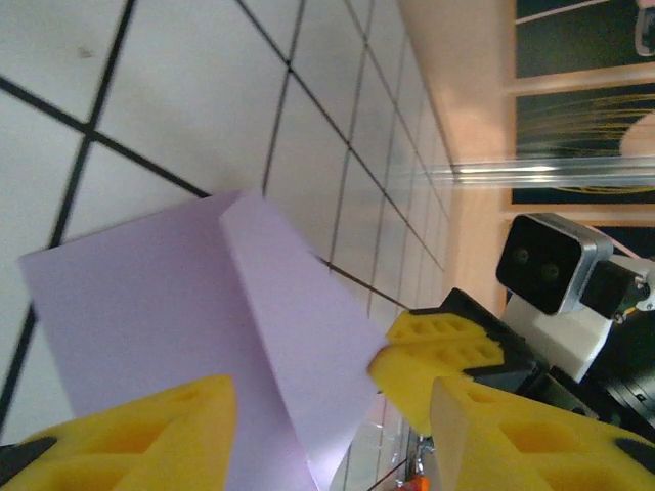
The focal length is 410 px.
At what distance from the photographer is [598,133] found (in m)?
0.668

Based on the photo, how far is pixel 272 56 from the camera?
22.8 cm

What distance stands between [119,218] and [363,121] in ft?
0.850

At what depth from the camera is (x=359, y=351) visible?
0.554 feet

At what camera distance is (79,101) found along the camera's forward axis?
0.131 metres

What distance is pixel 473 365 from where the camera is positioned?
6.80 inches

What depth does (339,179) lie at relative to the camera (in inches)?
12.46

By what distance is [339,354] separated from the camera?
16.5 cm

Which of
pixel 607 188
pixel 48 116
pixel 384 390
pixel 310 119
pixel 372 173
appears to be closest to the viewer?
pixel 48 116

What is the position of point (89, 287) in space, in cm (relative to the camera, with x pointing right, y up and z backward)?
(-8.0, -1.4, -13.6)

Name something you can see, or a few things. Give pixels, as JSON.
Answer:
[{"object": "paper", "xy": [195, 307]}]

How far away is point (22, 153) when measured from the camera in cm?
11.6

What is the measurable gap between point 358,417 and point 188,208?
0.400 ft

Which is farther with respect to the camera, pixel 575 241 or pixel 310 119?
pixel 310 119

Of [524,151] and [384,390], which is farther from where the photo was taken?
[524,151]

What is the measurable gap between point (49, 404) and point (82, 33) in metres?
0.120

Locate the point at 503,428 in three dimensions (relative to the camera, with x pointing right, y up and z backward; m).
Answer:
(0.030, -0.031, -0.068)

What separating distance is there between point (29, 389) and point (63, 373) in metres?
0.010
